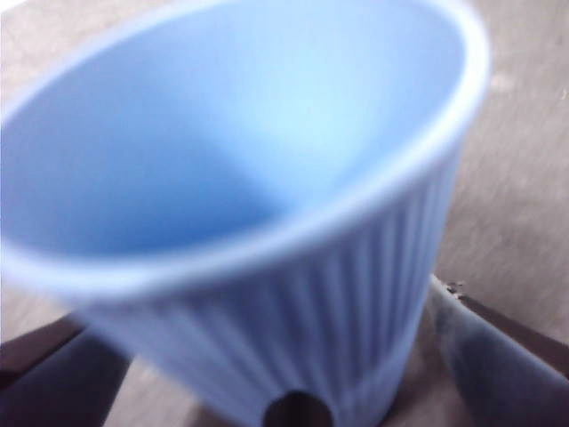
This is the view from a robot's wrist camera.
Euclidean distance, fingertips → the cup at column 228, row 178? Around 4.3cm to the cup at column 228, row 178.
